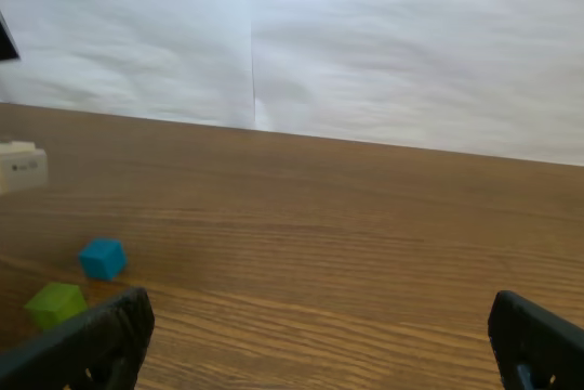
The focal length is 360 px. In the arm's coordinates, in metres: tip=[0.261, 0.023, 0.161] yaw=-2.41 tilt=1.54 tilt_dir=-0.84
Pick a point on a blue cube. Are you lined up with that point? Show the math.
Blue cube: at (102, 256)
Going straight down, the gripper lands: below the picture
Offset right in the picture: about -0.195 m
Offset up in the picture: about 0.179 m
Picture right, in the arm's axes = (cos(yaw), sin(yaw)) = (cos(-2.41), sin(-2.41)) = (-0.744, -0.668)
Picture up, in the arm's axes = (-sin(yaw), cos(yaw)) = (0.668, -0.744)
Move = offset right * picture right + offset up * picture up = -0.195 * (-0.744, -0.668) + 0.179 * (0.668, -0.744) = (0.265, -0.003) m
New position = tip + move = (0.261, 0.023) + (0.265, -0.003) = (0.526, 0.020) m
Distance to move = sqrt(0.265^2 + (-0.003)^2) = 0.265 m
Lined up (within 0.02 m)? 0.265 >= 0.02, so no
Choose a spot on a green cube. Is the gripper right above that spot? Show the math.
Green cube: at (56, 302)
Going straight down, the gripper lands: below the picture
Offset right in the picture: about -0.199 m
Offset up in the picture: about 0.121 m
Picture right, in the arm's axes = (cos(yaw), sin(yaw)) = (cos(-2.41), sin(-2.41)) = (-0.744, -0.668)
Picture up, in the arm's axes = (-sin(yaw), cos(yaw)) = (0.668, -0.744)
Move = offset right * picture right + offset up * picture up = -0.199 * (-0.744, -0.668) + 0.121 * (0.668, -0.744) = (0.229, 0.043) m
New position = tip + move = (0.261, 0.023) + (0.229, 0.043) = (0.490, 0.066) m
Distance to move = sqrt(0.229^2 + 0.043^2) = 0.233 m
Lined up (within 0.02 m)? 0.233 >= 0.02, so no
